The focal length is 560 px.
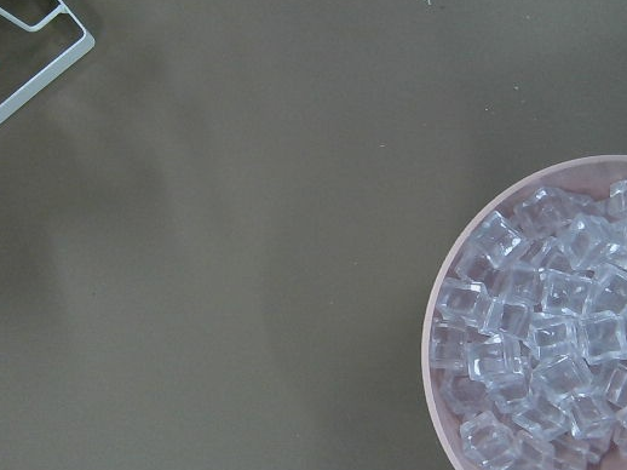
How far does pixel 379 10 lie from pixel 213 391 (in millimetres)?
278

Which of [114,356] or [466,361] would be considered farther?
[114,356]

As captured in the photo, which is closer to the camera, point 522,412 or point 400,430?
point 522,412

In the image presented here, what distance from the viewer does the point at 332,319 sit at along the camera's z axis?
0.369 m

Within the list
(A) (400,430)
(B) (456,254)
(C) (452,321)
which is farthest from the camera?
(A) (400,430)

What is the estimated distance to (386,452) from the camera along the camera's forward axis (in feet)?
1.184

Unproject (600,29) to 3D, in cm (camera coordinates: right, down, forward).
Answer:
(19.7, -14.1, 38.0)

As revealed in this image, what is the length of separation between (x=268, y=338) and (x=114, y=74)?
0.670 ft

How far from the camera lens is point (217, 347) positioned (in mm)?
369

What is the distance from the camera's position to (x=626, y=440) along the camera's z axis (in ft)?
1.047

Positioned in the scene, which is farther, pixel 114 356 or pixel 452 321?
pixel 114 356

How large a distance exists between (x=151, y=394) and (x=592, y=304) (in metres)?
0.274

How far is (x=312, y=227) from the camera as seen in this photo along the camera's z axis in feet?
1.227

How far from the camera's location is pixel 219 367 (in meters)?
0.368

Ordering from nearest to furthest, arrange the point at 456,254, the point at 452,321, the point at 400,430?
the point at 456,254
the point at 452,321
the point at 400,430

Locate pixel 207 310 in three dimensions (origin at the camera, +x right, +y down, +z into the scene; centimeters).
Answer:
(-6.9, 5.0, 37.1)

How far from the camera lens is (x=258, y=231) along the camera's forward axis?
14.75 inches

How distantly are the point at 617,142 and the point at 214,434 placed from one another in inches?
13.02

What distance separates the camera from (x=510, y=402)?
1.012 ft

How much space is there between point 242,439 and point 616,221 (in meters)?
0.262

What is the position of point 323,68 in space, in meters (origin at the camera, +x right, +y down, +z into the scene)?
(0.007, -0.112, 0.383)

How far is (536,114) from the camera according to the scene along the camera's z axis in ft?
1.234

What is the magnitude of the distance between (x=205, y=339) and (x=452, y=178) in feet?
0.639
